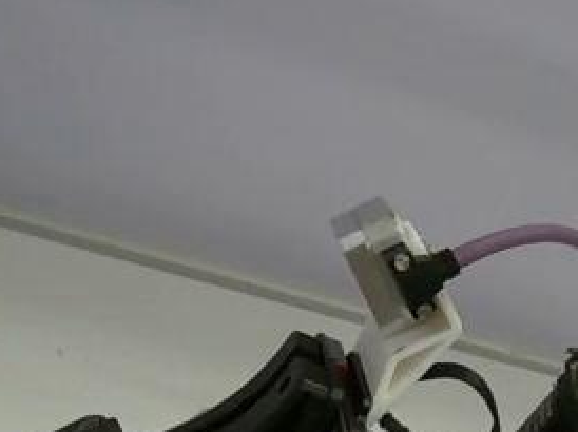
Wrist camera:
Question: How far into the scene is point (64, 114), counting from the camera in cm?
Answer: 74.7

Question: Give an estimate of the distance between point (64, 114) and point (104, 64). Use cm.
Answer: 6.0

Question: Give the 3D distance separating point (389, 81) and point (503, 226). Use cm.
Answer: 18.1

